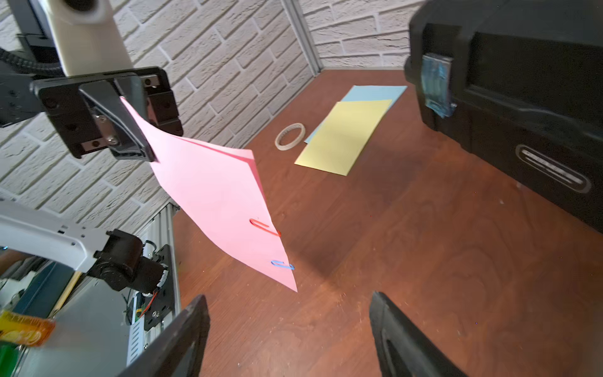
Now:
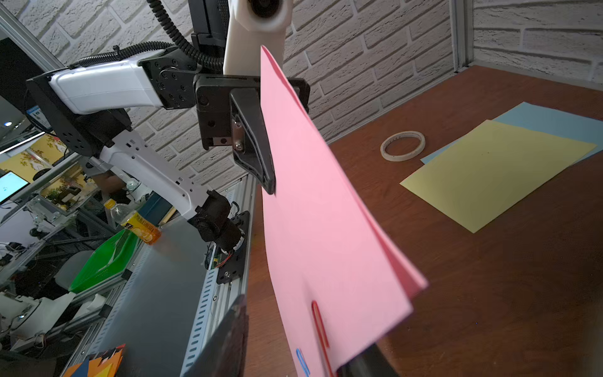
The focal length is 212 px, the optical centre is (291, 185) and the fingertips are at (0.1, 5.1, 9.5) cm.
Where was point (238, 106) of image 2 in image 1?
[92, 97]
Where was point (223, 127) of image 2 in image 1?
[88, 129]
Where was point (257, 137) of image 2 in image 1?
[120, 117]
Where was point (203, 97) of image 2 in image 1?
[48, 100]
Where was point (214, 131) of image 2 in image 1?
[79, 135]
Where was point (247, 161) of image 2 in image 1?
[125, 150]
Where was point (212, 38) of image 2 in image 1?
[47, 39]
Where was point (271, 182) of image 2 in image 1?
[147, 148]
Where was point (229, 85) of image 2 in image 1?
[76, 82]
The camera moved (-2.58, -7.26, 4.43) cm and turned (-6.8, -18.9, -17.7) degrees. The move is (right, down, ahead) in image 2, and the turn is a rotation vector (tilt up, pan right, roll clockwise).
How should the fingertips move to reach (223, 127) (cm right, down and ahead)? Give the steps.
In image 1: (88, 129)
Lens distortion: small
With the camera's turn undone = (88, 129) rotated by (6.8, 18.9, 17.7) degrees = (210, 74)
Shift in y = 74 - 127 = -53 px
Pixels from centre = 74 - 185 = -111 px
Depth = (focal length × move down - pixels from centre × move ahead) / shift = (212 × (-7.26) - (-111) × 4.43) / (-53) = (-1539.12 - (-491.73)) / (-53) = -1047.39 / (-53) = 19.8 cm
Right of the camera ≈ -6.3 cm
Down from the camera ≈ -5.0 cm
Offset = (right, down, depth) - fingertips = (-6.3, -5.0, 19.8) - (0.1, 5.1, 9.5) = (-6.4, -10.1, 10.3) cm
If I closed now, would that point be between the fingertips? no
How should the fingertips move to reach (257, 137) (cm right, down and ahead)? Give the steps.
In image 1: (120, 117)
Lens distortion: small
With the camera's turn undone = (120, 117) rotated by (6.8, 18.9, 17.7) degrees = (235, 68)
Shift in y = 68 - 137 = -69 px
Pixels from centre = 68 - 185 = -117 px
Depth = (focal length × move down - pixels from centre × move ahead) / shift = (212 × (-7.26) - (-117) × 4.43) / (-69) = (-1539.12 - (-518.31)) / (-69) = -1020.81 / (-69) = 14.8 cm
Right of the camera ≈ -2.3 cm
Down from the camera ≈ -3.1 cm
Offset = (right, down, depth) - fingertips = (-2.3, -3.1, 14.8) - (0.1, 5.1, 9.5) = (-2.4, -8.2, 5.3) cm
If I closed now, would that point be between the fingertips? no
